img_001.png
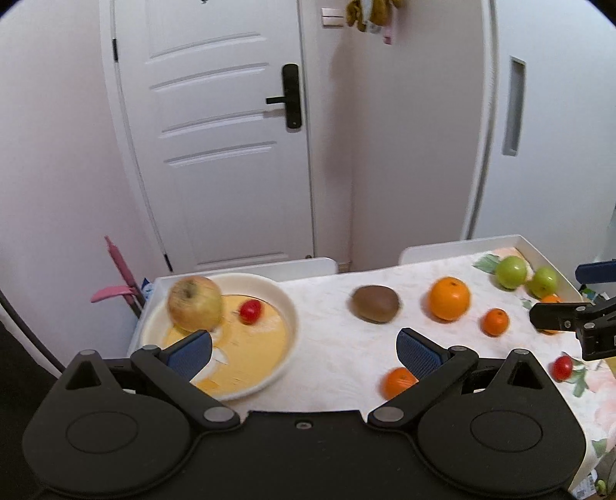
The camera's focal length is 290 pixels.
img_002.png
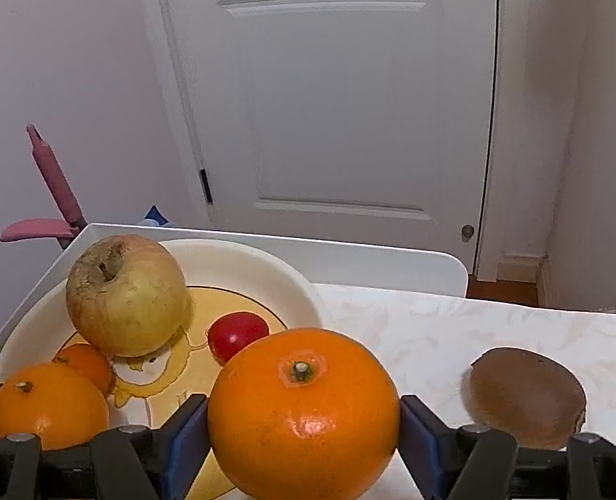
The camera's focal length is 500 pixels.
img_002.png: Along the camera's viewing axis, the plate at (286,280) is 30.4 centimetres out.
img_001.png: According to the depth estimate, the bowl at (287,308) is 36.1 centimetres from the camera.
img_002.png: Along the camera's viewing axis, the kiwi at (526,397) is 22.5 centimetres out.
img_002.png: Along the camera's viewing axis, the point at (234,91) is 122.3 centimetres out.
